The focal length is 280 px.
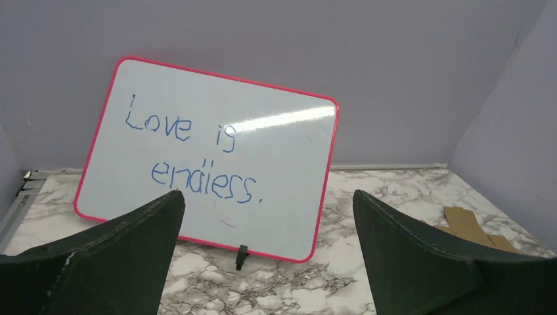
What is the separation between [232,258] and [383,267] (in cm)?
42.7

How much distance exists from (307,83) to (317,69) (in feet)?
0.126

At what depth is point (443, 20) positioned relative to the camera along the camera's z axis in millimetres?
657

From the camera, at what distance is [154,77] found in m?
0.515

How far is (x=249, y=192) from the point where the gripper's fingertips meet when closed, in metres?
0.349

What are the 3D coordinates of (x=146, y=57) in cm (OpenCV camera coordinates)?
(-25.5, -19.5, 53.4)

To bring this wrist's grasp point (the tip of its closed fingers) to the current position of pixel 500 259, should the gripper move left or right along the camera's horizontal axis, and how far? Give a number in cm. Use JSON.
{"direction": "right", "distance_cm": 5.1}

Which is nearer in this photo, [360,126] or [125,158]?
[125,158]

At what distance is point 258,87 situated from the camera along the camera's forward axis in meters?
0.519

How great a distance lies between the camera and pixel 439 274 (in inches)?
2.78

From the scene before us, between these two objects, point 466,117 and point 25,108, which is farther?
point 466,117

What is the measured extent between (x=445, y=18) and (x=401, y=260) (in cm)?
75.6

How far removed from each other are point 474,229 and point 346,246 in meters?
0.366

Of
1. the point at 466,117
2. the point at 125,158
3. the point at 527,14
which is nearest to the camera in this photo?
the point at 125,158

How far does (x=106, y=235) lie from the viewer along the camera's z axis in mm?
87

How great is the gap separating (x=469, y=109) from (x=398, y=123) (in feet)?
0.828

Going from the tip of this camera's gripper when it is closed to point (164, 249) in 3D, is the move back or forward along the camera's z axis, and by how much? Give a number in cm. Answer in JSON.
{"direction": "back", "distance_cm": 2.6}

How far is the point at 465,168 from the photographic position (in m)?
0.931

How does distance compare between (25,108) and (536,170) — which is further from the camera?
(536,170)

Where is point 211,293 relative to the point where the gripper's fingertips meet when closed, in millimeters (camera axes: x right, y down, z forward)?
(-99, 185, 285)

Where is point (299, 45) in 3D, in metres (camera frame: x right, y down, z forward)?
(0.038, -0.244, 0.600)

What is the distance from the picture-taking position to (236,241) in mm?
480

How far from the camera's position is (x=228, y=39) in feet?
1.819

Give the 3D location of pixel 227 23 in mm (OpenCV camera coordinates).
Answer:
(-102, -260, 538)

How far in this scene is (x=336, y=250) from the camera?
555 millimetres

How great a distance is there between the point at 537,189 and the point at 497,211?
0.350 feet

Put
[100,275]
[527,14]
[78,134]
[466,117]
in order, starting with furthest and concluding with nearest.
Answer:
[466,117], [527,14], [78,134], [100,275]
